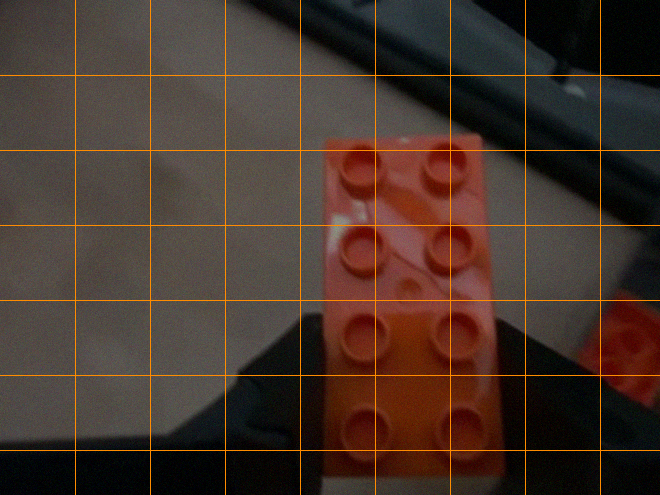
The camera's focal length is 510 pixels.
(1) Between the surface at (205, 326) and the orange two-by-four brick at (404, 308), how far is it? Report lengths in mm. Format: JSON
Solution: {"value_mm": 156}
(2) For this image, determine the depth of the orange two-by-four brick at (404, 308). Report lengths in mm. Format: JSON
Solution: {"value_mm": 93}
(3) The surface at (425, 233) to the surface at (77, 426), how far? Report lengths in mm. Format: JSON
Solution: {"value_mm": 187}
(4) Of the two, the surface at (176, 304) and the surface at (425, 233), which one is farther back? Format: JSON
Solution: {"value": "surface at (176, 304)"}
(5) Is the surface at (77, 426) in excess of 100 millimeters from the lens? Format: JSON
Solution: {"value": true}
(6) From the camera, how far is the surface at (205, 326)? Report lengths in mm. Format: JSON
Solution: {"value_mm": 231}
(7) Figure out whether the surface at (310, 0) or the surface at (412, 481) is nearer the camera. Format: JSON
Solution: {"value": "surface at (412, 481)"}
